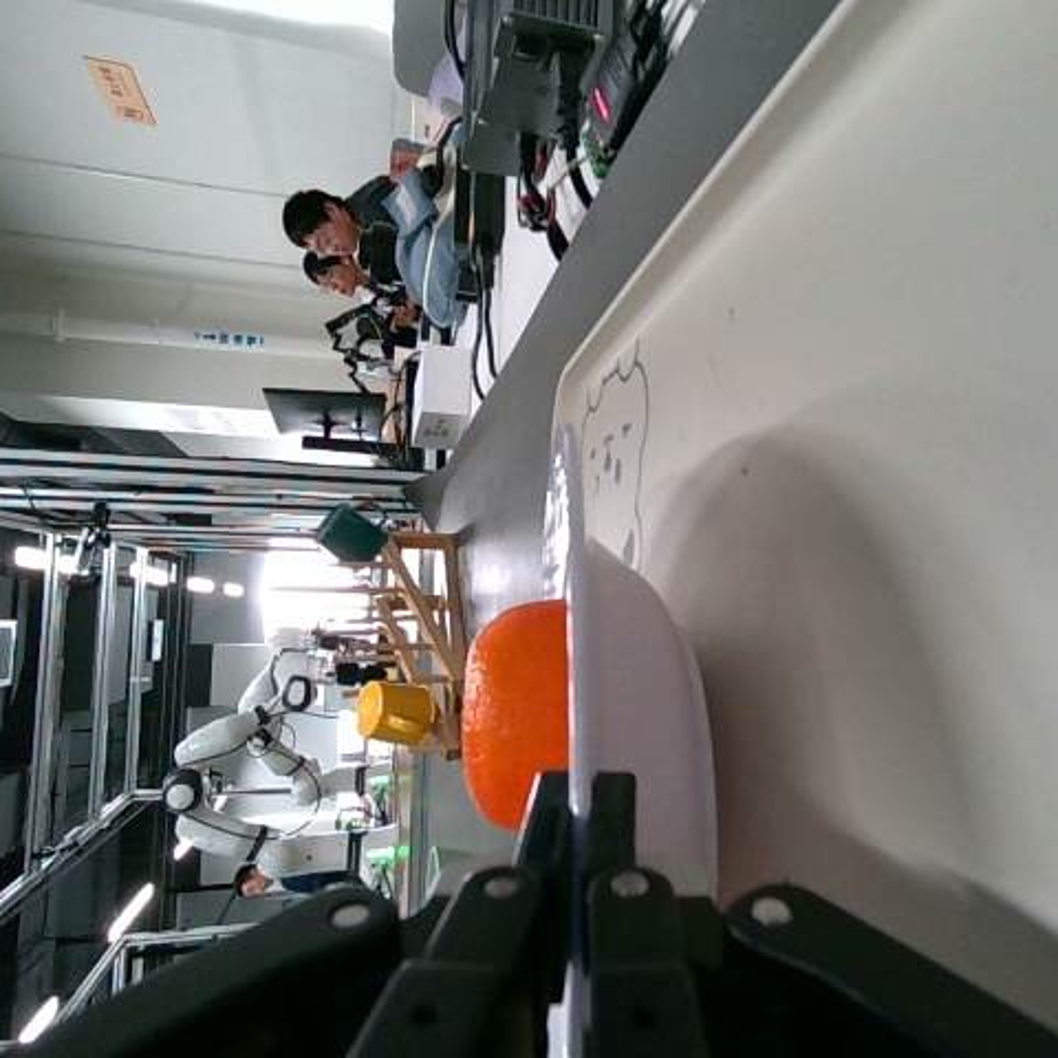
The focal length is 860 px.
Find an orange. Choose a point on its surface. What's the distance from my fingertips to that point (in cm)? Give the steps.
Where the fingertips would meet: at (567, 842), depth ≈ 16.4 cm
Orange: at (516, 662), depth ≈ 23.1 cm
Forward = object depth - fingertip depth = 23.1 - 16.4 = 6.7 cm
Right of the fingertips ≈ -1.8 cm
Down from the fingertips ≈ -2.5 cm
Distance = √(forward² + right² + down²) = √(6.7² + (-1.8)² + (-2.5)²) = 7.4 cm
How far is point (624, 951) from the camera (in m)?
0.10
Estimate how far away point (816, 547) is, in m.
0.19
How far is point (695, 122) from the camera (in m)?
0.28
